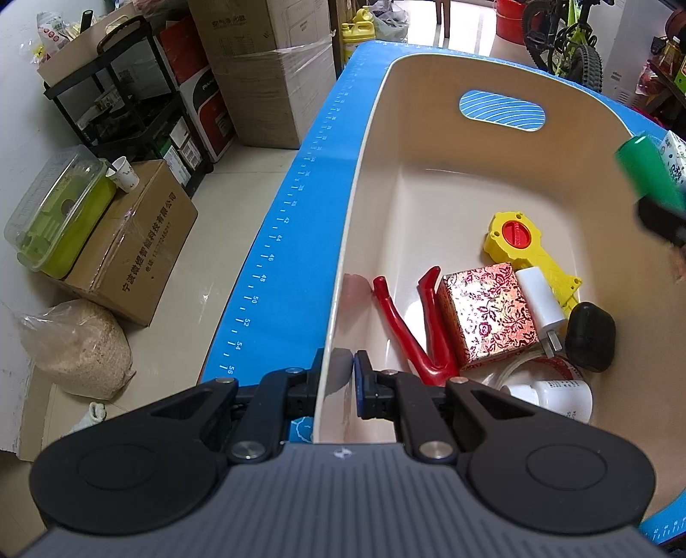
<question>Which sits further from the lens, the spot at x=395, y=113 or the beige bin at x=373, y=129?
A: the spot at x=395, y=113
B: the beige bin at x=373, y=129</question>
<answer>A</answer>
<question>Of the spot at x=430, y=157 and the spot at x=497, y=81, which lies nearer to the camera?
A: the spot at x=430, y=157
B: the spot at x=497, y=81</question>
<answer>B</answer>
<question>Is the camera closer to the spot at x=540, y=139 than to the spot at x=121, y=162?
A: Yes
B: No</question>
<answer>A</answer>
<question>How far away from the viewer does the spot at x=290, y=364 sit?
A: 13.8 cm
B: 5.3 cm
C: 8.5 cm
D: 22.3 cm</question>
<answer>D</answer>
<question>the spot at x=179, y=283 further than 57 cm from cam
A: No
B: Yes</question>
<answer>B</answer>
